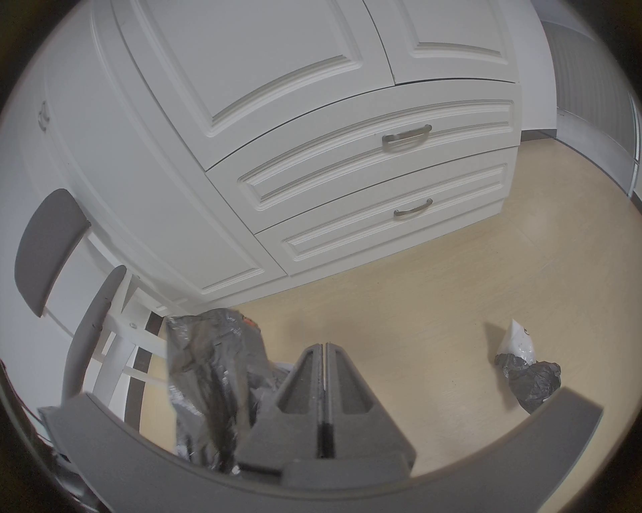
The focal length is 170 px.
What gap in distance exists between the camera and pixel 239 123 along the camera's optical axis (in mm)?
237

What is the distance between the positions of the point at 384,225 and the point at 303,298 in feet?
1.12

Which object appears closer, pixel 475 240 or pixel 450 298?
pixel 450 298

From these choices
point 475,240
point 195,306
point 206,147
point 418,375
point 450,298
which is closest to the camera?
point 206,147

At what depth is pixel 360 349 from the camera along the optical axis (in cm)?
39.6

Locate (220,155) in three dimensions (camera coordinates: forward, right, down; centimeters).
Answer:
(27.2, -19.2, -19.5)

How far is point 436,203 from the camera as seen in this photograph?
1.325ft

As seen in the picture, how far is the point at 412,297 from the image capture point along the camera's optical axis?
0.43 meters

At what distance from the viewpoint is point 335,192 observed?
0.36 metres

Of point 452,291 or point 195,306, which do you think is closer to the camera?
point 452,291

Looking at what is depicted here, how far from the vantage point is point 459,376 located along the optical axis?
0.859 ft

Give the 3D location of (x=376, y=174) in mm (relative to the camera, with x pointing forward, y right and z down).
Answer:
(336, 119, -177)

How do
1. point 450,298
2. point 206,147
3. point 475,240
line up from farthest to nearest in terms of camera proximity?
point 475,240 > point 450,298 > point 206,147

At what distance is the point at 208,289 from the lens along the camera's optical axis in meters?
0.56

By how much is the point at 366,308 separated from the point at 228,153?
492 millimetres

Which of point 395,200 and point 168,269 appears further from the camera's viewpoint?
point 168,269

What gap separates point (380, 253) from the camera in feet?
1.73

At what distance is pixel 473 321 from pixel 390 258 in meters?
0.30

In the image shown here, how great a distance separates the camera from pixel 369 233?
0.46 meters

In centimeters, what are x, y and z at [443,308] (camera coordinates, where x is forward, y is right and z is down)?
(37.4, 31.3, 12.8)

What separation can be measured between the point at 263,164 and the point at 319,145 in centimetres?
11.3

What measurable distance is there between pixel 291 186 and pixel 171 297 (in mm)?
690

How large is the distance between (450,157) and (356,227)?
29.1 centimetres
